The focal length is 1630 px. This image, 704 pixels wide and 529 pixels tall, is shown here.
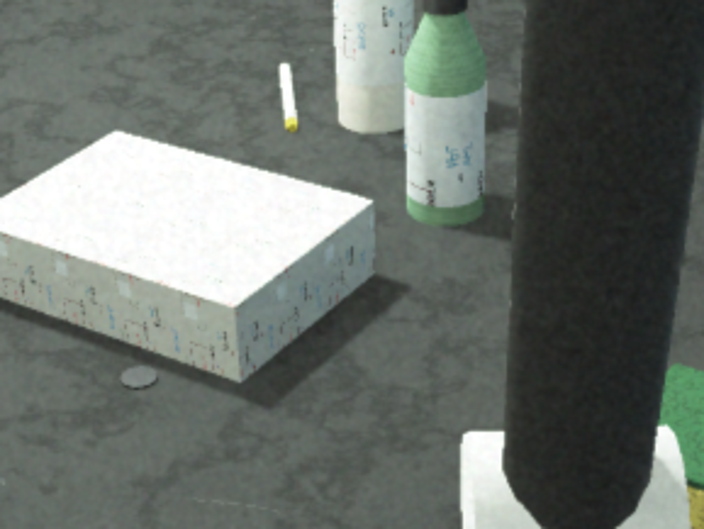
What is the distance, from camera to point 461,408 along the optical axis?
95.3 cm

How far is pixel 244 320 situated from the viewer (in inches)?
38.12

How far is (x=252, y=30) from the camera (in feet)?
4.833

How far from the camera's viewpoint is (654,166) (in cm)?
45.9

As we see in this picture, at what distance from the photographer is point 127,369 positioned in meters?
0.997

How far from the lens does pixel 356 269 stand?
1.068m

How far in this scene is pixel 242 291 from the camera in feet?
3.180
